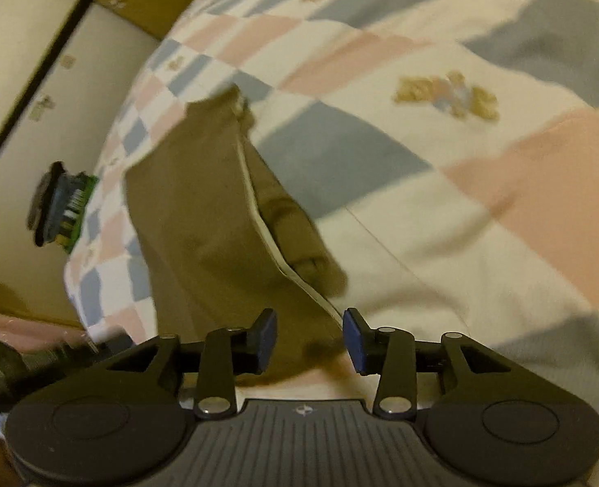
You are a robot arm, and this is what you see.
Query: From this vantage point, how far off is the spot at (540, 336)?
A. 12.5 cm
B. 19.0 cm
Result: A
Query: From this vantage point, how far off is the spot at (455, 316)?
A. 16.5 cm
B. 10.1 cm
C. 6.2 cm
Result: A
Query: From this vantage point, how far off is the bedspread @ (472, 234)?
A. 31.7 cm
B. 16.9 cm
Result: B
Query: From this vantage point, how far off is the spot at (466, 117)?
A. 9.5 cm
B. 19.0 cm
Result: B
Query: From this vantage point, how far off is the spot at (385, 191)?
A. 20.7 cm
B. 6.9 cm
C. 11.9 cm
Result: A
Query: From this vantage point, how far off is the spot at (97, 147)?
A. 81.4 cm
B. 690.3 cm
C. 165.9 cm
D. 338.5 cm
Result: C
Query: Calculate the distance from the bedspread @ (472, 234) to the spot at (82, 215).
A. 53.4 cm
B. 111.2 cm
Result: B
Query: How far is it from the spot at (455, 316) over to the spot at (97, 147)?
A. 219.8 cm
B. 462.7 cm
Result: A
